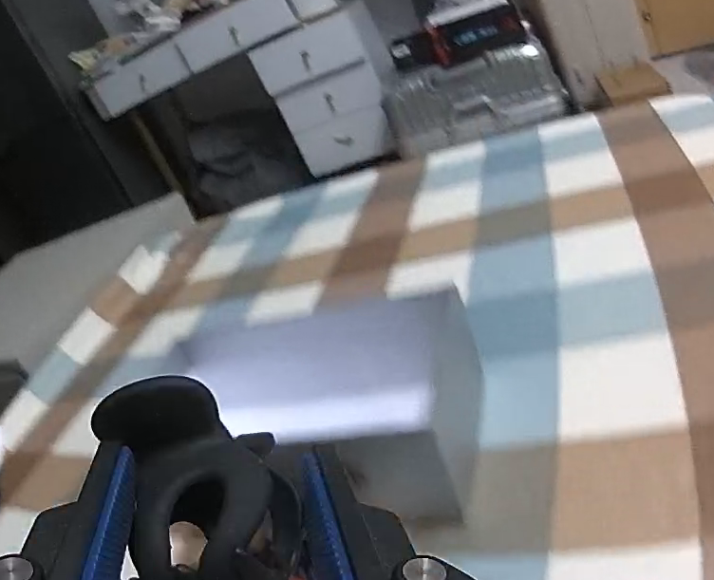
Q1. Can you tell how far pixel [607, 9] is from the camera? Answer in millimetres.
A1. 1406

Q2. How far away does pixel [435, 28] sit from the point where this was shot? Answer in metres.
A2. 1.381

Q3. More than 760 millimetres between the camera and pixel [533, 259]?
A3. no

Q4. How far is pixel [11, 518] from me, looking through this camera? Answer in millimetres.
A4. 353

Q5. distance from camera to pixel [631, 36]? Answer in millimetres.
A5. 1435

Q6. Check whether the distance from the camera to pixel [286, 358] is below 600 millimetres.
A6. yes

